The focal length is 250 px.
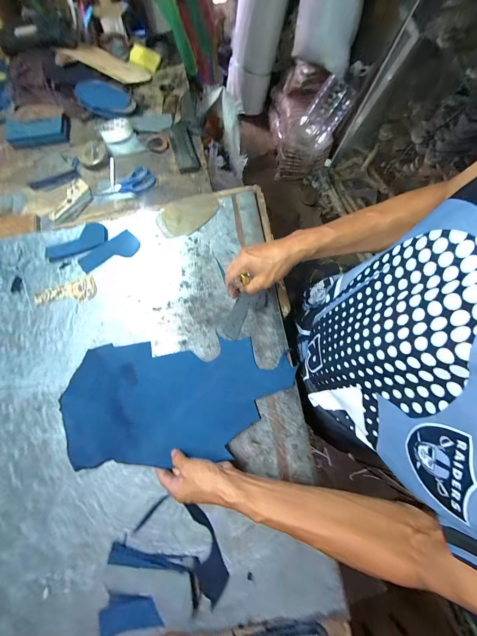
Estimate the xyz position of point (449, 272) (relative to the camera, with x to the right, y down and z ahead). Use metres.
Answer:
(0.179, -0.039, 0.211)

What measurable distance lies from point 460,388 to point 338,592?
38.7cm

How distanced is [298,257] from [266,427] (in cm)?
29.9

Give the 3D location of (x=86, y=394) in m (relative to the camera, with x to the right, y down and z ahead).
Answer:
(-0.283, 0.142, 0.462)

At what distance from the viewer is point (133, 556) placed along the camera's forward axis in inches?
15.37

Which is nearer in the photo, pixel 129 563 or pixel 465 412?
pixel 465 412

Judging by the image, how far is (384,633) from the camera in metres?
0.866

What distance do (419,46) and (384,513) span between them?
1.796 metres

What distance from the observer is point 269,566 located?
387mm

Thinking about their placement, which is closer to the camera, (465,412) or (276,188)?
(465,412)

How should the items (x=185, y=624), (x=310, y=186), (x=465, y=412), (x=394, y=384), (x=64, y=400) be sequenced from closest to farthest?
1. (x=465, y=412)
2. (x=394, y=384)
3. (x=185, y=624)
4. (x=64, y=400)
5. (x=310, y=186)

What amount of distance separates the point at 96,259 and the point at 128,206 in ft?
0.539

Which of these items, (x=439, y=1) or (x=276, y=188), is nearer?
(x=439, y=1)

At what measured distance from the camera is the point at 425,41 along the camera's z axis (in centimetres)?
110.4

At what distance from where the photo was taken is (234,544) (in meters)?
0.400

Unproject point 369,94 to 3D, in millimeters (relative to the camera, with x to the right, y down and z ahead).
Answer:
(700, -1192, 1326)

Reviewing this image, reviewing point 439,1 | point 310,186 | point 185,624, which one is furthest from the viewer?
point 310,186

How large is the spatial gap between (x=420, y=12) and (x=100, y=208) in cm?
151.2

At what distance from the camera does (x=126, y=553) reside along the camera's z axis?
0.391m

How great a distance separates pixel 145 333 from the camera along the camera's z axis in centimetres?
50.2

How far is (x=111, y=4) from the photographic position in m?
0.738

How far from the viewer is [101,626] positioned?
1.186 ft

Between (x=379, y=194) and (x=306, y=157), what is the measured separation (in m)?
0.499
